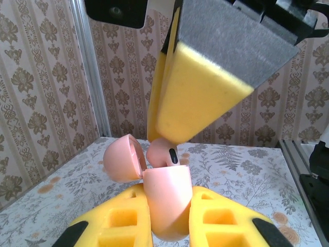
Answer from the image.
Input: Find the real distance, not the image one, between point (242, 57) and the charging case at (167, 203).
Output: 2.4 inches
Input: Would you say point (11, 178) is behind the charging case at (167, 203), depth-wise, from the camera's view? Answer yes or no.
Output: yes
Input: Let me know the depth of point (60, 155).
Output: 28.2 inches
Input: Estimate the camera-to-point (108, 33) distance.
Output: 29.9 inches
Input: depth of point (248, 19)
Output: 3.2 inches
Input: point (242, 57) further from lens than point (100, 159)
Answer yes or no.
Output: no
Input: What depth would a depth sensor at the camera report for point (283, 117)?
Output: 26.8 inches
